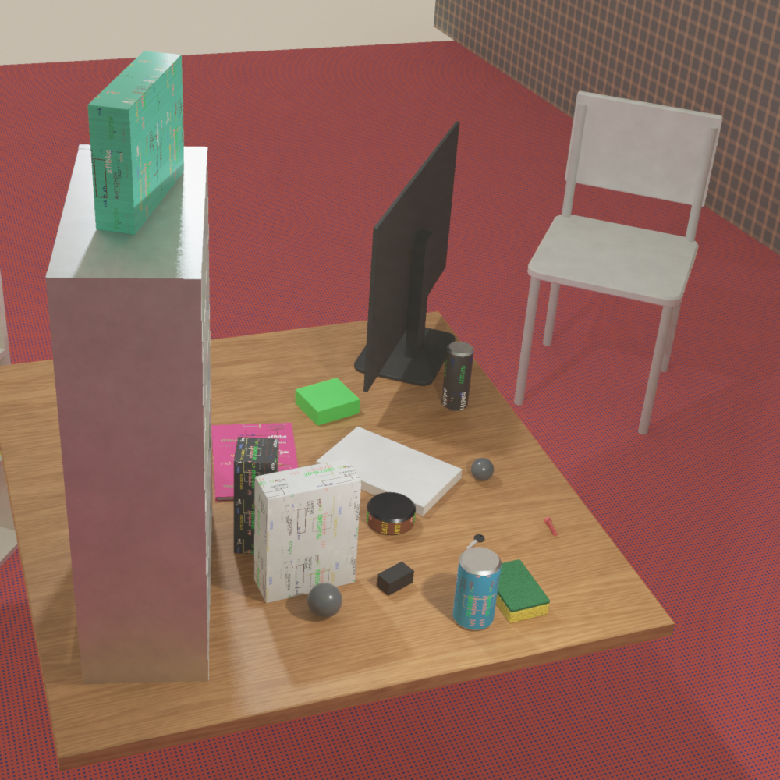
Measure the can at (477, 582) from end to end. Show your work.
Physical size ≈ 13.3 cm
Endpoints: (472, 630), (481, 547)
Apparent size = √((481 − 472)² + (630 − 547)²) = 83 px
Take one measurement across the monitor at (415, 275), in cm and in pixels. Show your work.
Physical size ≈ 46.6 cm
Endpoints: (400, 381), (433, 151)
Apparent size = √((433 − 400)² + (381 − 151)²) = 232 px
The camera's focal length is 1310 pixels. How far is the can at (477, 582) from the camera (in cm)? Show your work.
Distance = focal length × physical size / apparent size = 1310 × 13.3 / 83 = 209.9 cm
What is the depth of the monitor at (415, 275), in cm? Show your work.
Distance = focal length × physical size / apparent size = 1310 × 46.6 / 232 = 263.1 cm
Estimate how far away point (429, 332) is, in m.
2.823
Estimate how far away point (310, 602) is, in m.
2.047
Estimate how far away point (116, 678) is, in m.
1.922
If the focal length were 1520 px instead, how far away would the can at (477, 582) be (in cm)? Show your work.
Distance = focal length × physical size / apparent size = 1520 × 13.3 / 83 = 243.6 cm
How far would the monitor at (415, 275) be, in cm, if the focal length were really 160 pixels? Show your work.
Distance = focal length × physical size / apparent size = 160 × 46.6 / 232 = 32.1 cm
